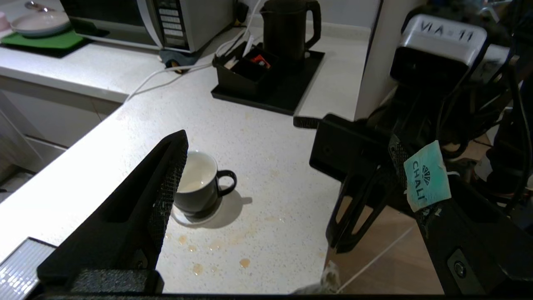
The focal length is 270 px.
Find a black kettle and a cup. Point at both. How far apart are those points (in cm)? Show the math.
Black kettle: pixel (284, 13), depth ≈ 70.9 cm
Cup: pixel (198, 192), depth ≈ 42.4 cm
Difference in the image plane ≈ 45.6 cm
Depth difference = 70.9 − 42.4 = 28.5 cm
Total distance = √(difference in the image plane² + depth difference²) = √(45.6² + 28.5²) = 53.8 cm
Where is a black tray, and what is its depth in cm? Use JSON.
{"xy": [280, 100], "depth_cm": 72.4}
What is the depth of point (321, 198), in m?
0.518
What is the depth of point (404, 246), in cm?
131.4
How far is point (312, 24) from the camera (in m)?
1.045
